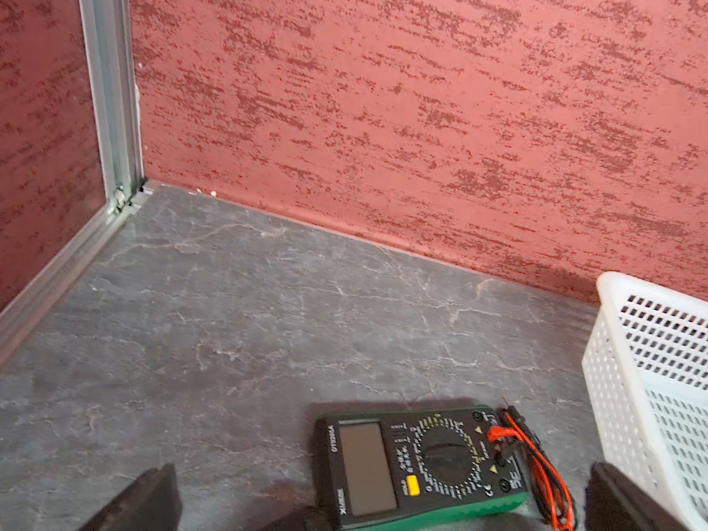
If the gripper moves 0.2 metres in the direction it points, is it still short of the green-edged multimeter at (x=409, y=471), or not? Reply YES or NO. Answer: NO
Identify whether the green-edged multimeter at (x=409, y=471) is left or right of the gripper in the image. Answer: right
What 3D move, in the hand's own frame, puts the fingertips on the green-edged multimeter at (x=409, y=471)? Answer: right by 0.024 metres, then down by 0.203 metres, then forward by 0.155 metres
